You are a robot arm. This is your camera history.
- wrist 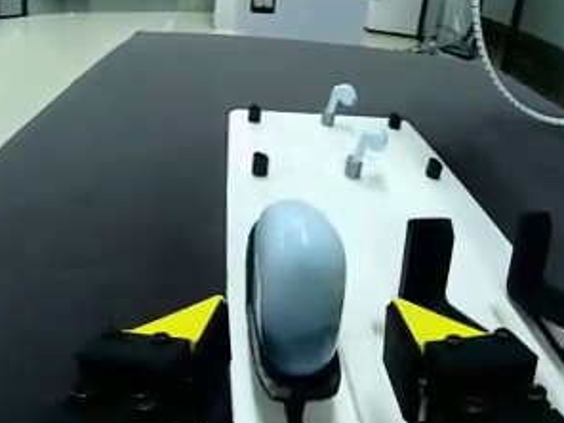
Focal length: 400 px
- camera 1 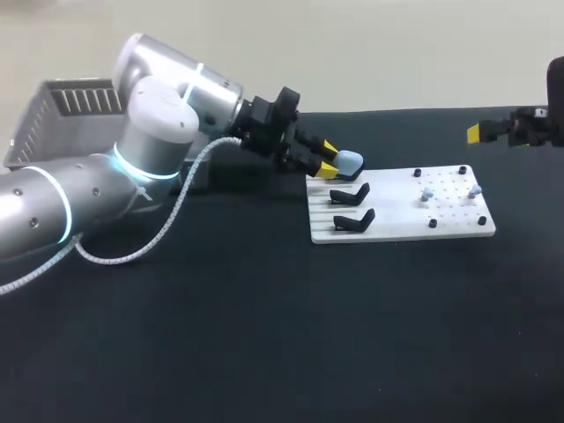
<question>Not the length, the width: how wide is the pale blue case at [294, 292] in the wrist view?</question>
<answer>1.0 inches</answer>
